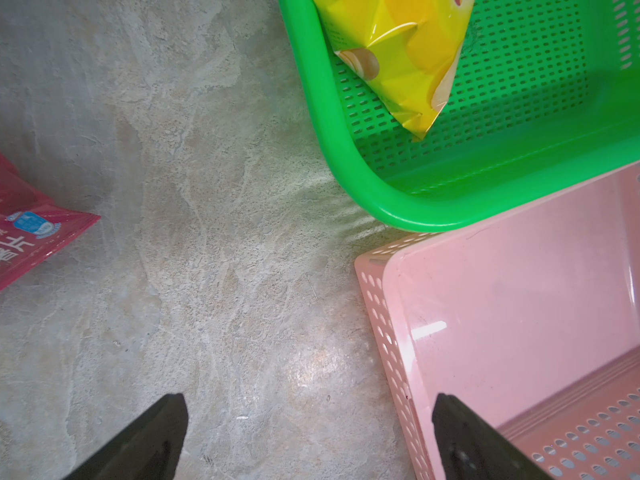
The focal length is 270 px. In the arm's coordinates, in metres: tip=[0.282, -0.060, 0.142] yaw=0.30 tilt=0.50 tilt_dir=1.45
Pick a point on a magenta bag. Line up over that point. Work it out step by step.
Magenta bag: at (2, 225)
Going straight down, the gripper lands at: (278, 312)
Error right in the picture ≈ -0.144 m
Error up in the picture ≈ 0.063 m
Picture right, in the arm's axes = (cos(yaw), sin(yaw)) = (cos(0.30), sin(0.30)) = (0.955, 0.296)
Picture up, in the arm's axes = (-sin(yaw), cos(yaw)) = (-0.296, 0.955)
Move = error right × picture right + error up × picture up = -0.144 × (0.955, 0.296) + 0.063 × (-0.296, 0.955) = (-0.156, 0.018) m
New position = tip + move = (0.282, -0.060) + (-0.156, 0.018) = (0.126, -0.042) m
Length of the move = √((-0.156)² + 0.018²) = 0.157 m
Lined up before the move (within 0.02 m)? 0.157 ≥ 0.02, so no
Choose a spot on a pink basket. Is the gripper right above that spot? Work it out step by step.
Pink basket: at (538, 312)
Going straight down, the gripper lands at: (278, 312)
Error right in the picture ≈ 0.265 m
Error up in the picture ≈ -0.014 m
Picture right, in the arm's axes = (cos(yaw), sin(yaw)) = (cos(0.30), sin(0.30)) = (0.955, 0.296)
Picture up, in the arm's axes = (-sin(yaw), cos(yaw)) = (-0.296, 0.955)
Move = error right × picture right + error up × picture up = 0.265 × (0.955, 0.296) + (-0.014) × (-0.296, 0.955) = (0.257, 0.065) m
New position = tip + move = (0.282, -0.060) + (0.257, 0.065) = (0.539, 0.005) m
Length of the move = √(0.257² + 0.065²) = 0.265 m
Lined up (within 0.02 m)? 0.265 ≥ 0.02, so no
